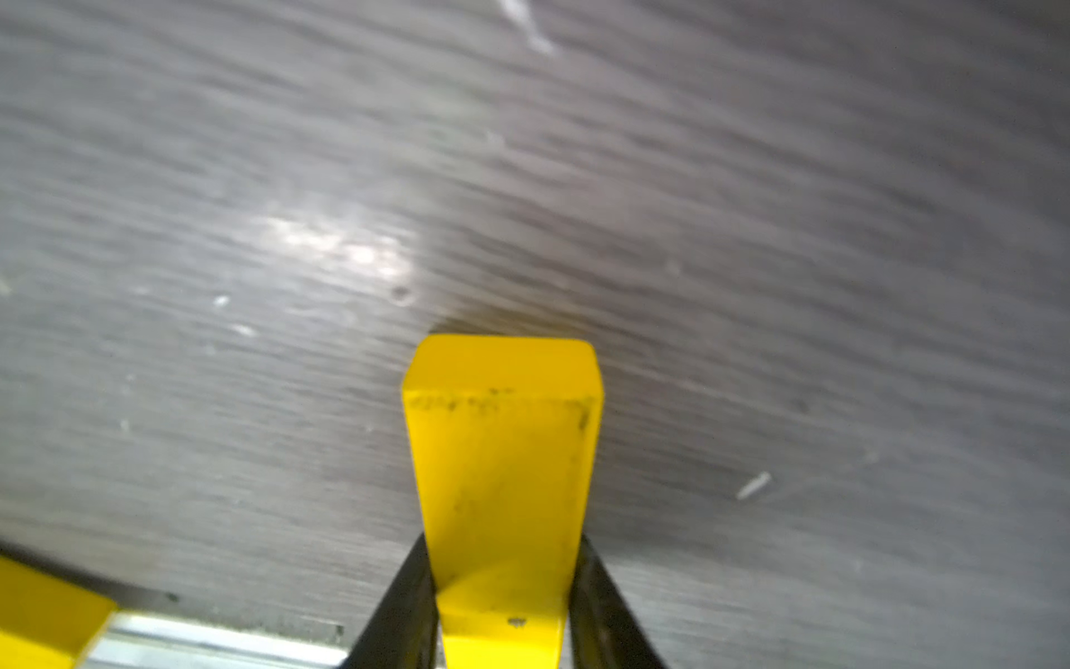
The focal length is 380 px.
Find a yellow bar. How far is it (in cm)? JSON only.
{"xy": [496, 579], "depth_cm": 7.6}
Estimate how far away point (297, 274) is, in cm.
6.0
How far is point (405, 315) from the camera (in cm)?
6.3
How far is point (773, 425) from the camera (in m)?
0.070
